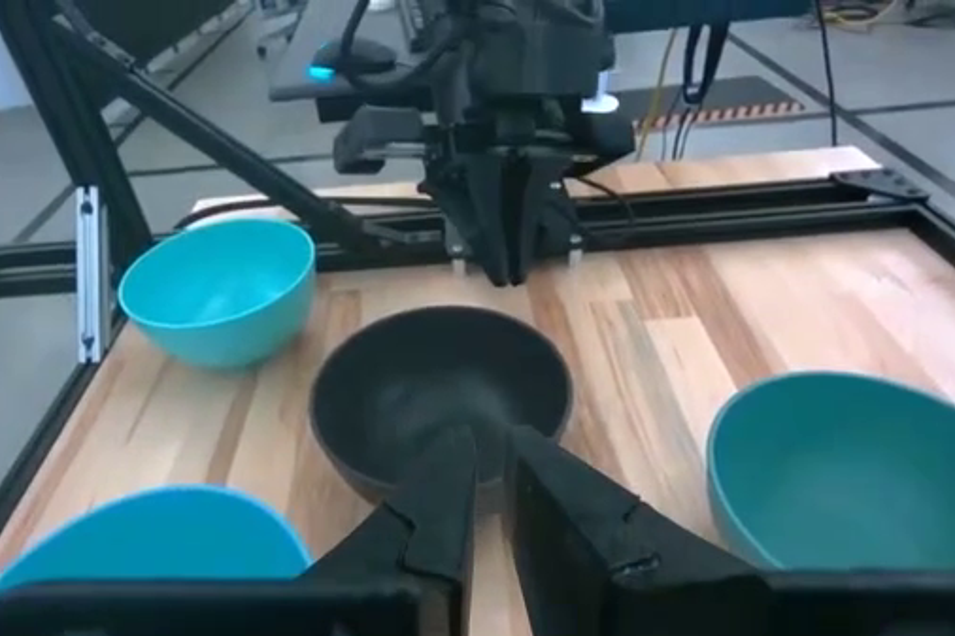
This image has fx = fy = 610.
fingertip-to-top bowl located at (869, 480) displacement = Right 236 mm, then down 136 mm, then forward 195 mm.
